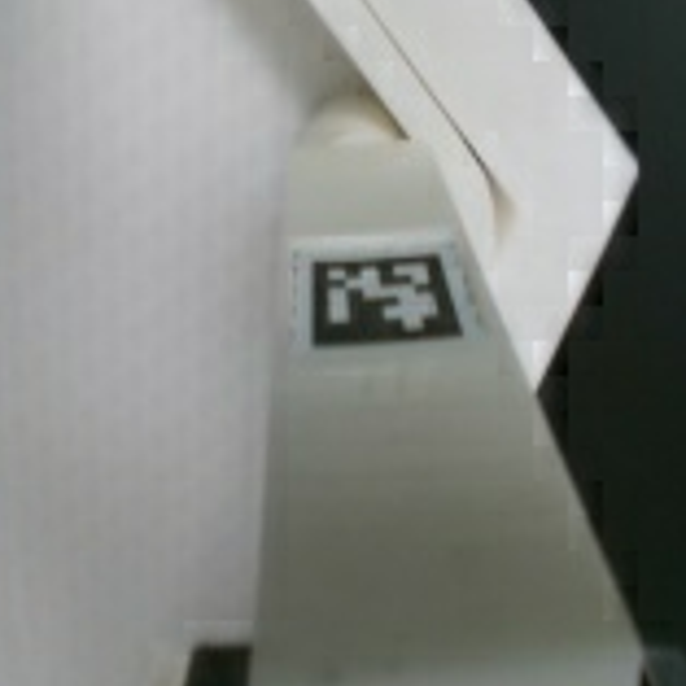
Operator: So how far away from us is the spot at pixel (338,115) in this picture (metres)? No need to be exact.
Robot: 0.16
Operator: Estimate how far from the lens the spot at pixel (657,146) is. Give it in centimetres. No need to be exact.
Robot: 18
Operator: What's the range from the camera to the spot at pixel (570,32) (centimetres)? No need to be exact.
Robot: 18
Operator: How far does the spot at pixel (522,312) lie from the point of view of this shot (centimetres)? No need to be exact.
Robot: 16
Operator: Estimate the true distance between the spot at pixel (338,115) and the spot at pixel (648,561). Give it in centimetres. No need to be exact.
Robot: 13
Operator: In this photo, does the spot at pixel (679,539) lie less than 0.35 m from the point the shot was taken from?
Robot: Yes.
